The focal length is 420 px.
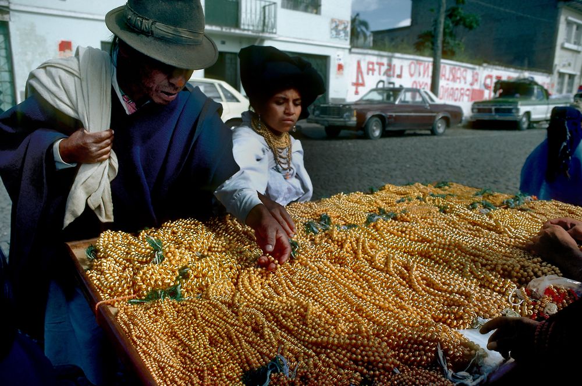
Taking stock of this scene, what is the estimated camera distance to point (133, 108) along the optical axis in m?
1.90

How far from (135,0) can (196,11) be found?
24 centimetres

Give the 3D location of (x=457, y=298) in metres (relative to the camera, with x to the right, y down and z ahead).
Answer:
(0.64, 0.41, 1.62)

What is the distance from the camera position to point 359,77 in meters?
20.5

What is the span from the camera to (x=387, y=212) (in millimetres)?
2629

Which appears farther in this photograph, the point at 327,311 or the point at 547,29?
the point at 547,29

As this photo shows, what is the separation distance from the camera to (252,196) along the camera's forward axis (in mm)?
1976

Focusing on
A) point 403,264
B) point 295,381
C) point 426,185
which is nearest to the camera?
point 295,381

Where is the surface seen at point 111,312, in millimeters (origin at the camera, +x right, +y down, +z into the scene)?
(-642, 427, 1504)

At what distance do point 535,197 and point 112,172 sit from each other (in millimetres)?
2929

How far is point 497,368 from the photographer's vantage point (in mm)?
1259

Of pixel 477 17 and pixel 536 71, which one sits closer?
pixel 477 17

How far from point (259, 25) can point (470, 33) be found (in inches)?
931

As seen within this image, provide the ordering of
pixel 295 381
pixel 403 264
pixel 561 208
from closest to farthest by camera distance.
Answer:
pixel 295 381, pixel 403 264, pixel 561 208

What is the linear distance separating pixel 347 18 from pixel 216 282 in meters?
20.0

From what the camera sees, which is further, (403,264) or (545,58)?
(545,58)

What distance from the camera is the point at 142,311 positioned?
59.2 inches

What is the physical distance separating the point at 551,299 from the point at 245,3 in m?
17.8

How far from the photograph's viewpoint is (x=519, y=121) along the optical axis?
60.1 ft

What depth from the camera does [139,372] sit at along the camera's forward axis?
4.00 feet

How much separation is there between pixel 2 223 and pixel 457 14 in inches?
997

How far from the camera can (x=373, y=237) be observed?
2141 mm

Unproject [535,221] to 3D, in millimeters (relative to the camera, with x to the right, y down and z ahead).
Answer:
(1457, 170, 2504)
